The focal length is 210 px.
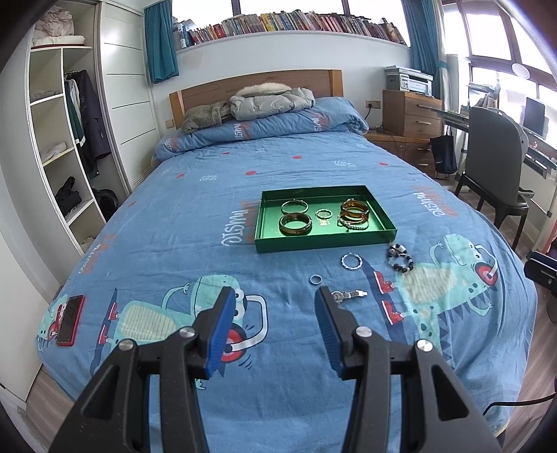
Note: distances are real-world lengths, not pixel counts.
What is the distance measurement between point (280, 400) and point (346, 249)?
30.8 centimetres

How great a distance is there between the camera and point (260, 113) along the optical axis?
1.283 metres

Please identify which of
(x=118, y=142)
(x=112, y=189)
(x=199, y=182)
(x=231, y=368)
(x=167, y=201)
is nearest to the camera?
(x=231, y=368)

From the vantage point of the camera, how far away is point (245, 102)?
1266 millimetres

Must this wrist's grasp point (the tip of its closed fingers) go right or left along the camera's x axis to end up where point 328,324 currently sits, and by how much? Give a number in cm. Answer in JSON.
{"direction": "right", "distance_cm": 2.3}

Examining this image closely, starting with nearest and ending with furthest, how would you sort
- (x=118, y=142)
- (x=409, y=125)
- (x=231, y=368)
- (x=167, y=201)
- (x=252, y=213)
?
1. (x=231, y=368)
2. (x=252, y=213)
3. (x=167, y=201)
4. (x=118, y=142)
5. (x=409, y=125)

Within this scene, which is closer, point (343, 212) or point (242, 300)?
point (242, 300)

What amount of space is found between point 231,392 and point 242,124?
1466 mm

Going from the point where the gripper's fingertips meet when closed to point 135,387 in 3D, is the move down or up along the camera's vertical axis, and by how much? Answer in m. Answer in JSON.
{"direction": "down", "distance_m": 0.018}

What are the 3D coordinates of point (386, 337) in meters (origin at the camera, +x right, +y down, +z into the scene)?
(0.167, 0.156, 0.266)

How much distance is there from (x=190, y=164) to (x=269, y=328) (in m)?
1.046

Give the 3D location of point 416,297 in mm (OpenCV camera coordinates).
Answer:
(252, 111, 309)

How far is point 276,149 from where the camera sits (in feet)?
3.563

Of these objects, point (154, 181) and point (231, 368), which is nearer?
point (231, 368)

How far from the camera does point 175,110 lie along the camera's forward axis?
5.187 ft

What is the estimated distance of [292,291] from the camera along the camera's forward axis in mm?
363

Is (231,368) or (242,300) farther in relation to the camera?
(242,300)

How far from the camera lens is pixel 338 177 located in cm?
71.7

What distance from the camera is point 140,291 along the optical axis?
39.2 centimetres

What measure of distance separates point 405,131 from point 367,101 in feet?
1.624

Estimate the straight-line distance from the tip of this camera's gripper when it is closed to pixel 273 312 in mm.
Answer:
226

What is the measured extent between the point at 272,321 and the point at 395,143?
185.9 centimetres

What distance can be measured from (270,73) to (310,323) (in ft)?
6.329

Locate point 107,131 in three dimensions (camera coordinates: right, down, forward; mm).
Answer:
(-1197, -730, 1030)

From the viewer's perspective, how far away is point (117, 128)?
110.4cm

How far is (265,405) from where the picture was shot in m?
0.222

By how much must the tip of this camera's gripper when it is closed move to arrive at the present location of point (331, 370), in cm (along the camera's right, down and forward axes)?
(7.8, 15.4, 11.7)
